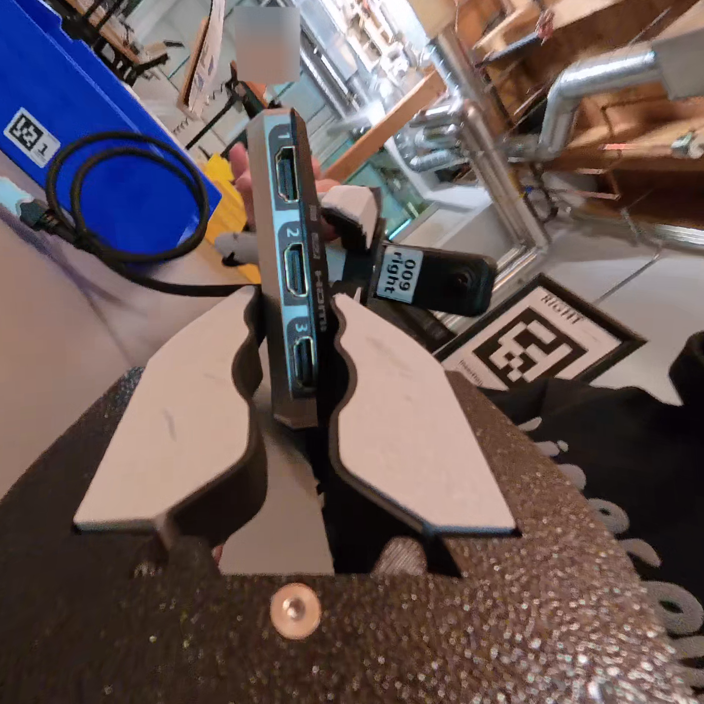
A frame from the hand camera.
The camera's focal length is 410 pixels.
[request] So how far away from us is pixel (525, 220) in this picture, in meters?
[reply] 3.982 m
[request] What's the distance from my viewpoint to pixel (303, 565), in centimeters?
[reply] 30.6 cm
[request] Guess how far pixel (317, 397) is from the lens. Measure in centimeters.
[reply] 11.7 cm
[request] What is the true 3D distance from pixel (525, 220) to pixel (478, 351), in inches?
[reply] 139.5 in
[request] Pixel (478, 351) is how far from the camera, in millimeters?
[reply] 931 mm
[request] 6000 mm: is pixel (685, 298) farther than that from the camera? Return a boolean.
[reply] false
